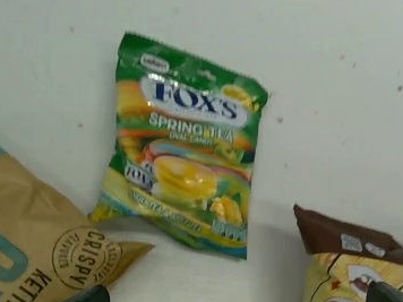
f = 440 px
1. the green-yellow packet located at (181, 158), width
119 mm.
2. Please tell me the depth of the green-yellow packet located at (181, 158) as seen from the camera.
348 mm.
